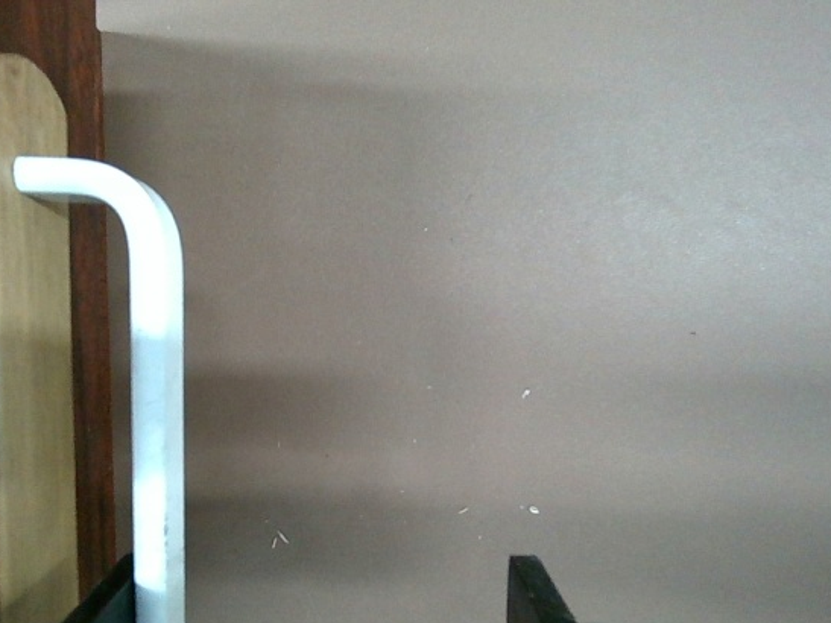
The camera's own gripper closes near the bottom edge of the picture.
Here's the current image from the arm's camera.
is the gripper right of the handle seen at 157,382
yes
